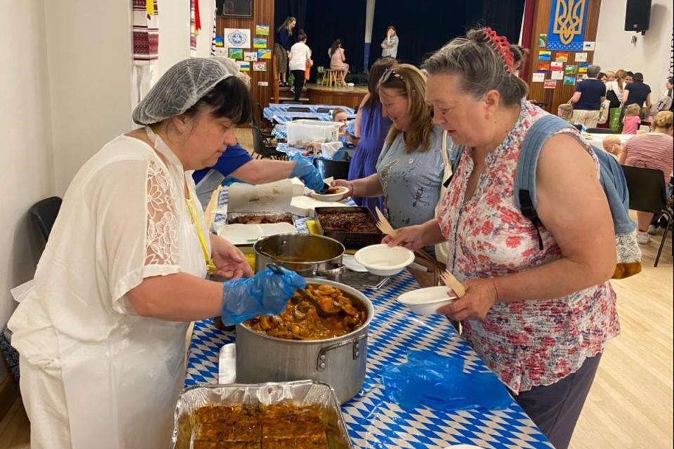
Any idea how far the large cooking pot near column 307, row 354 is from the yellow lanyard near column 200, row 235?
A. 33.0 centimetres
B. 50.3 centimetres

B

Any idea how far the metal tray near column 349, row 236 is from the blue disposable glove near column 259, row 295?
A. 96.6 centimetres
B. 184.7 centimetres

A

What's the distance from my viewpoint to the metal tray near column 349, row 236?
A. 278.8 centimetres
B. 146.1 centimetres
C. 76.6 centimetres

A

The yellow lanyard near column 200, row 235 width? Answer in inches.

0.5 inches

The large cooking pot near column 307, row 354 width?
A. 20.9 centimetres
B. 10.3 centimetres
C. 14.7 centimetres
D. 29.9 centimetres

D

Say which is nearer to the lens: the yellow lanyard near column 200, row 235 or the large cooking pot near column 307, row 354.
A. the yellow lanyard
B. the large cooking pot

B

